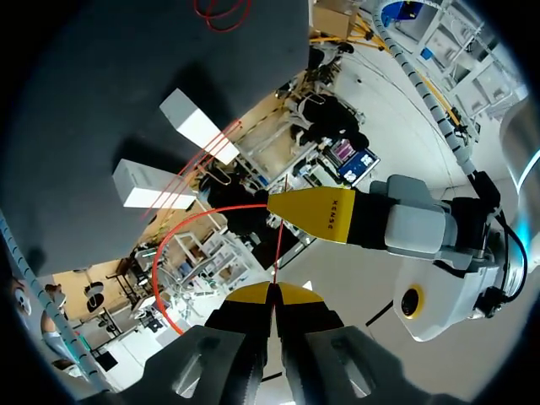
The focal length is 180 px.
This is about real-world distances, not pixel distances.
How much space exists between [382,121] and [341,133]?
1526 mm

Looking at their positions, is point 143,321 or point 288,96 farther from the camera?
point 143,321

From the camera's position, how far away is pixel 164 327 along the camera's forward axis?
3.777 meters

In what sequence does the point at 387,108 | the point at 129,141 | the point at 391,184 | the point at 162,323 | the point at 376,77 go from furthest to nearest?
1. the point at 162,323
2. the point at 387,108
3. the point at 376,77
4. the point at 129,141
5. the point at 391,184

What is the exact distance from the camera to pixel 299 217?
0.093 m

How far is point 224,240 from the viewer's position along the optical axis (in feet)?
15.234

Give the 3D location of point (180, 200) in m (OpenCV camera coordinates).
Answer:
(-0.295, -0.019, 0.500)

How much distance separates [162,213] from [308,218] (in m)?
2.488

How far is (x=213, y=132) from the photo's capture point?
0.373m

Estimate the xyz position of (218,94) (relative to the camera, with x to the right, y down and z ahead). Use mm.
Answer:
(-155, -310, 408)

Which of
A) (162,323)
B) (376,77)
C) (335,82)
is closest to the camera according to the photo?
(376,77)

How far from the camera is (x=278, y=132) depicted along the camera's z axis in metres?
2.441

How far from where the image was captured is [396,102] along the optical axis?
1731mm

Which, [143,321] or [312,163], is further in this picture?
[143,321]

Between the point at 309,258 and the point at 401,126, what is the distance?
4.493m

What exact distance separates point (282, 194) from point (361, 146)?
1.895 metres

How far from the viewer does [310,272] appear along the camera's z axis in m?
4.332

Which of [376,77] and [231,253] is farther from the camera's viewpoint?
[231,253]

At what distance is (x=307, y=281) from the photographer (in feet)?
13.063

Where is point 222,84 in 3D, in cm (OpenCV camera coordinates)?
(-14.1, -32.7, 38.3)

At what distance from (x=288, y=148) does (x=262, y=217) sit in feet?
8.995

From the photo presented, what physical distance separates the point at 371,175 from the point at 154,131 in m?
4.928

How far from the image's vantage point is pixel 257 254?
2.350 meters
